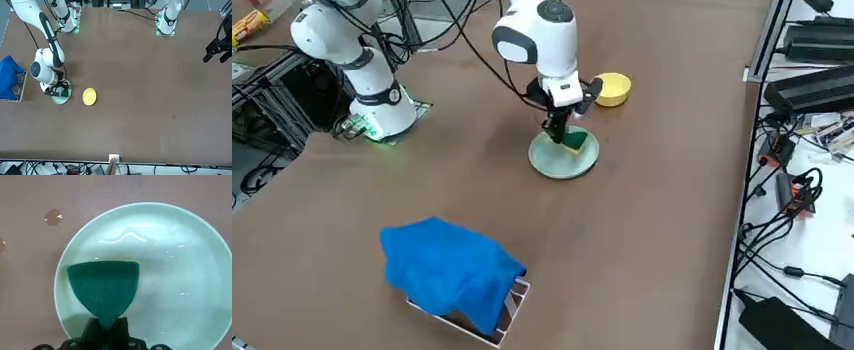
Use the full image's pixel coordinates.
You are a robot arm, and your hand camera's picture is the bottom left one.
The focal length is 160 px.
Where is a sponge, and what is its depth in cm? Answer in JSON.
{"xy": [103, 289], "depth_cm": 13.1}
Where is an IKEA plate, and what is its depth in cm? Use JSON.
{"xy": [182, 278], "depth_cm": 16.8}
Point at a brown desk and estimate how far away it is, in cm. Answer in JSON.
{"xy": [18, 278], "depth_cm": 18.6}
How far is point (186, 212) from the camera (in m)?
0.139
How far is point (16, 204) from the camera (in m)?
0.167
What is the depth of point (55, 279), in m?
0.162
